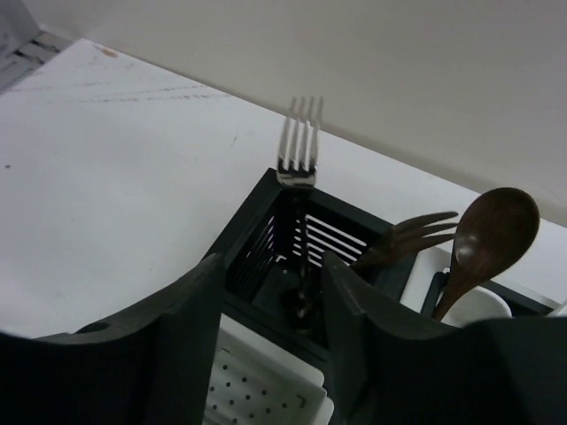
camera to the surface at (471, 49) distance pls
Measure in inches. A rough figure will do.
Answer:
11 in
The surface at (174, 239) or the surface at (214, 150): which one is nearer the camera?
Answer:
The surface at (174, 239)
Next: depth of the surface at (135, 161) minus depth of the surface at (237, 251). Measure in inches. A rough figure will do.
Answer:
7 in
